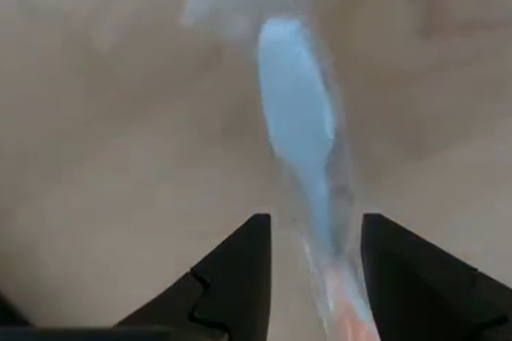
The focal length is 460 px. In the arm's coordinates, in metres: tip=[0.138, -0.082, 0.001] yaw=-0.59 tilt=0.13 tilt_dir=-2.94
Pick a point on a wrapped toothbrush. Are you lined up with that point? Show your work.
Wrapped toothbrush: pixel (301, 144)
Spot straight below the gripper: (313, 205)
Gap right in the picture ≈ -0.004 m
Gap up in the picture ≈ 0.017 m
Picture right, in the arm's axes = (cos(yaw), sin(yaw)) = (cos(-0.59), sin(-0.59)) = (0.831, -0.556)
Picture up, in the arm's axes = (-sin(yaw), cos(yaw)) = (0.556, 0.831)
Move = gap right × picture right + gap up × picture up = -0.004 × (0.831, -0.556) + 0.017 × (0.556, 0.831) = (0.006, 0.016) m
New position = tip + move = (0.138, -0.082) + (0.006, 0.016) = (0.144, -0.066) m
Distance to move = √(0.006² + 0.016²) = 0.017 m
Lined up (within 0.02 m)? 0.017 < 0.02, so yes
